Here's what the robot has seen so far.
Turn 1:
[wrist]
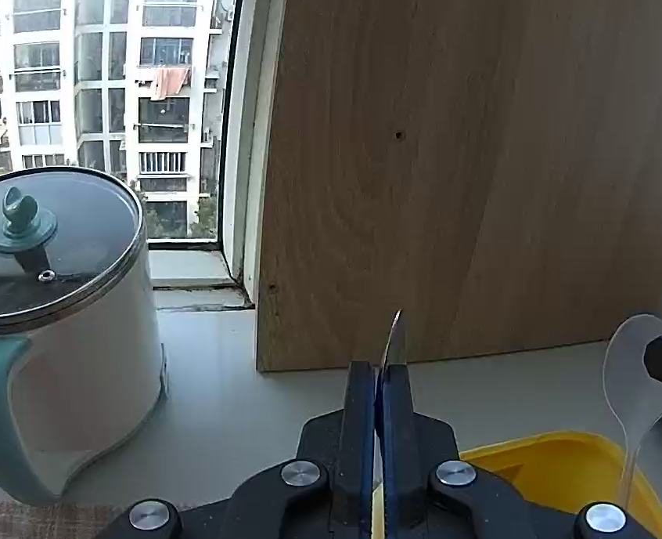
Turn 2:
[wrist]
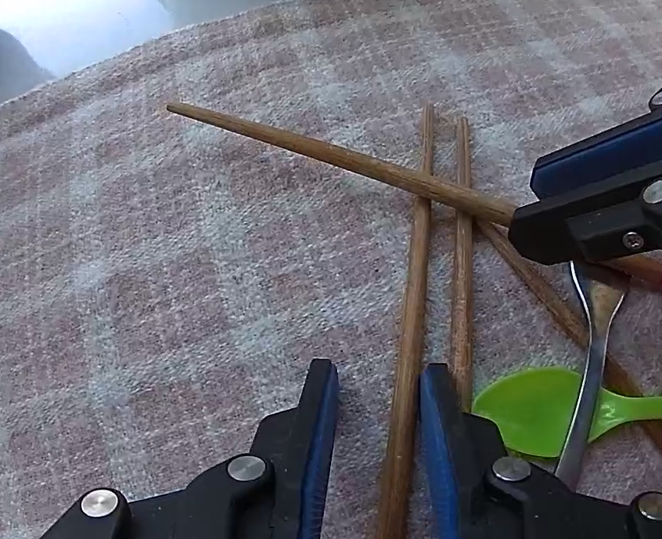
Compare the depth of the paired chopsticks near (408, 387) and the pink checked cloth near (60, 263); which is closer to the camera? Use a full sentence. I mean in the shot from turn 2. Of the pink checked cloth near (60, 263) and the paired chopsticks near (408, 387), the one nearer the lens is the paired chopsticks.
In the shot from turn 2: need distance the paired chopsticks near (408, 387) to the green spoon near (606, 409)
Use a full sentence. The straight-line distance between the paired chopsticks near (408, 387) and the green spoon near (606, 409) is 5.6 centimeters.
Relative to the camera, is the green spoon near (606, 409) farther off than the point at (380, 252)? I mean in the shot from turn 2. No
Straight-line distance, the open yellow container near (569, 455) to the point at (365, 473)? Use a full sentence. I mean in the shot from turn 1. The actual distance between the open yellow container near (569, 455) and the point at (365, 473) is close to 18.9 centimeters.
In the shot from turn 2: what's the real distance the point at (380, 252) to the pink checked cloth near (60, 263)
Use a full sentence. A string stretched from the point at (380, 252) to the pink checked cloth near (60, 263) would measure 10.8 centimeters.
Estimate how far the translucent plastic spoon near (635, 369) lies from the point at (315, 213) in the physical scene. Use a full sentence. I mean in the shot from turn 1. The translucent plastic spoon near (635, 369) lies at a distance from the point at (315, 213) of about 23.3 centimeters.
